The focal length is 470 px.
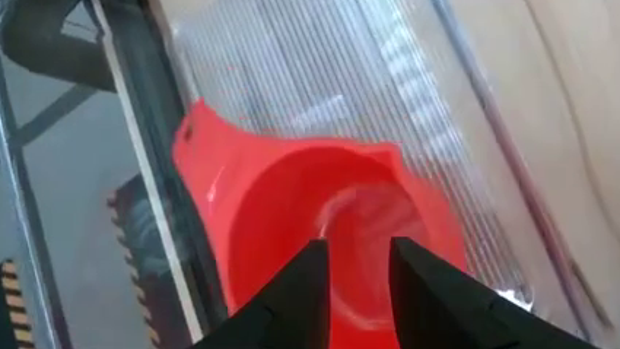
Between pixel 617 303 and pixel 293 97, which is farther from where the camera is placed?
pixel 293 97

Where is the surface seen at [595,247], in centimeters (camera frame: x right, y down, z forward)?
(10.3, 2.6, 16.9)

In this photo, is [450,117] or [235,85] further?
[235,85]

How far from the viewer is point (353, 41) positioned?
21.5 cm

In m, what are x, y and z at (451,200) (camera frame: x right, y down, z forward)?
(0.058, 0.011, 0.192)

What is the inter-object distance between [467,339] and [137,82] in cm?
24.0

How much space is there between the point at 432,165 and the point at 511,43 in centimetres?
5.7

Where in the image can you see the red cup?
(337, 260)

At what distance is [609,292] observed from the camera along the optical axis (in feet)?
0.55

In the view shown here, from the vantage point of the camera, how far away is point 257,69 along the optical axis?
238 millimetres

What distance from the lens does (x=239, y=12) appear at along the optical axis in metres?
0.24

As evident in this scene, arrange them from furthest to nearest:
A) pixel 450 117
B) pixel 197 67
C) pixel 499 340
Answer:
1. pixel 197 67
2. pixel 450 117
3. pixel 499 340

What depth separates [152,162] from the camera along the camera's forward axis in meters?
0.24

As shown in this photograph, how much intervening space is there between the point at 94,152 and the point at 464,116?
0.19m

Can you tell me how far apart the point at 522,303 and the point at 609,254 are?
3.5cm

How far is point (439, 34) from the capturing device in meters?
0.20

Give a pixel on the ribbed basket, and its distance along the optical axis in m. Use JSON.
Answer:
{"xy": [324, 41], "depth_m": 0.221}

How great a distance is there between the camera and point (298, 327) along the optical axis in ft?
0.21

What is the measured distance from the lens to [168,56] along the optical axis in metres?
0.26
